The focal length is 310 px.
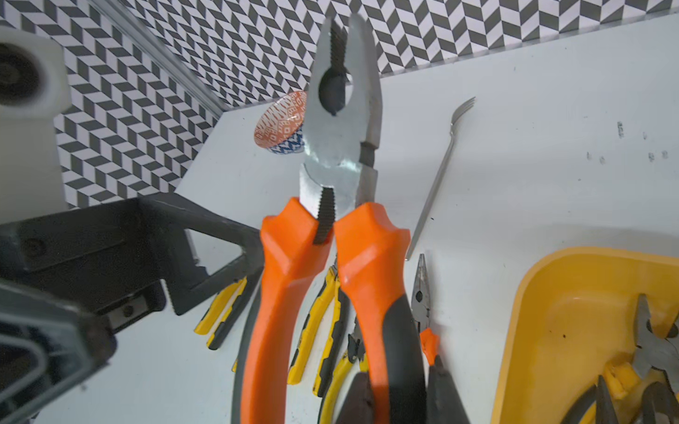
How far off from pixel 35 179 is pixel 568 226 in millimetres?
366

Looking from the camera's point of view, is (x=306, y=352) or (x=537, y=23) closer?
(x=306, y=352)

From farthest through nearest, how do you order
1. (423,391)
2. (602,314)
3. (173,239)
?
(602,314) > (173,239) > (423,391)

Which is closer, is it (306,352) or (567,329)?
(567,329)

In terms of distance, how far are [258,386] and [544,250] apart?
279 millimetres

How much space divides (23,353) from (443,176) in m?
0.355

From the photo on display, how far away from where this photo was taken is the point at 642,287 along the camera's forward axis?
0.652 ft

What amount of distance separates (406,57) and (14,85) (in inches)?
18.96

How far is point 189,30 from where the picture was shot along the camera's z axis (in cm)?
65.6

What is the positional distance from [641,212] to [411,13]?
0.381 m

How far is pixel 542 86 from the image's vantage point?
1.178 ft

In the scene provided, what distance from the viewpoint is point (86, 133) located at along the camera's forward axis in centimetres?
65.0

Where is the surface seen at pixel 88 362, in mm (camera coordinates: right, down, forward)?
(-67, 38, 97)

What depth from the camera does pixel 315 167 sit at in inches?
3.63

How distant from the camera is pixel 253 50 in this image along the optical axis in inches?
25.10

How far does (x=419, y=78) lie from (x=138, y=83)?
0.585m

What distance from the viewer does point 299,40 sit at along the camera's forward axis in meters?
0.569

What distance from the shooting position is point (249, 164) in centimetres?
61.6

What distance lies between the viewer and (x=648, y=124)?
0.896 feet

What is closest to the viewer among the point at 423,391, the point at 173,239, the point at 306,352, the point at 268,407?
the point at 423,391

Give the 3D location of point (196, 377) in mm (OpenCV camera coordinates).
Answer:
(-175, 194, 425)

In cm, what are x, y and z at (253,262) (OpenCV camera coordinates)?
(-4.2, 2.4, 16.5)

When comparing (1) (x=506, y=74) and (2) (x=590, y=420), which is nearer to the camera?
(2) (x=590, y=420)
